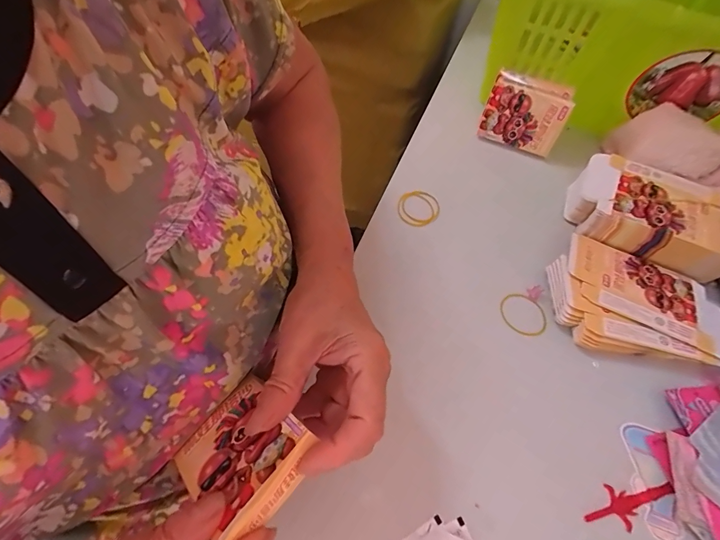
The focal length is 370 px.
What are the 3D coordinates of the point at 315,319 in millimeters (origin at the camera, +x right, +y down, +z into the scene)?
(-27, 30, 227)

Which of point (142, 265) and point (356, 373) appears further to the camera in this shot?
point (356, 373)

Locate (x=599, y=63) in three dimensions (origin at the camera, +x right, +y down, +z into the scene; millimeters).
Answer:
(282, -243, 438)

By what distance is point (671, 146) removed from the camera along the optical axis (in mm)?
393

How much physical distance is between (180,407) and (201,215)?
118 millimetres

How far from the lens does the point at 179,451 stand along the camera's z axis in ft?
0.748

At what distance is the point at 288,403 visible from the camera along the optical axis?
0.217 meters

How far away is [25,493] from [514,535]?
292 mm

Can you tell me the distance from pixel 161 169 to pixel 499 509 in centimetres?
31.1

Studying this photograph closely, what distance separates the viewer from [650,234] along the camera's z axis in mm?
354

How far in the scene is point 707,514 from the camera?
0.267 meters

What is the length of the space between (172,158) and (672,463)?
0.399 metres

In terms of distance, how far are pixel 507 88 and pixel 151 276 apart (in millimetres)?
428

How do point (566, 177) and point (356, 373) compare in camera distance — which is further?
point (566, 177)

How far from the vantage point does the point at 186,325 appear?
0.202 metres

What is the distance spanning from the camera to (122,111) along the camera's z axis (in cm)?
14.5

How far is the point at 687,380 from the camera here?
32.4 centimetres

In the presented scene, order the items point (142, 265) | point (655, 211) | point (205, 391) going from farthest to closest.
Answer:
1. point (655, 211)
2. point (205, 391)
3. point (142, 265)

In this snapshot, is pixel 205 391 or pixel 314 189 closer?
pixel 205 391

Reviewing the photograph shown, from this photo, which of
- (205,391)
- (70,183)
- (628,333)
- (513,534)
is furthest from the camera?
(628,333)

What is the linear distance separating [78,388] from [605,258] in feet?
1.394

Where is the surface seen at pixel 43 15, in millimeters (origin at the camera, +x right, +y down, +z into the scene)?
(-104, -84, 122)

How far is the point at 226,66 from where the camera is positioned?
209 mm
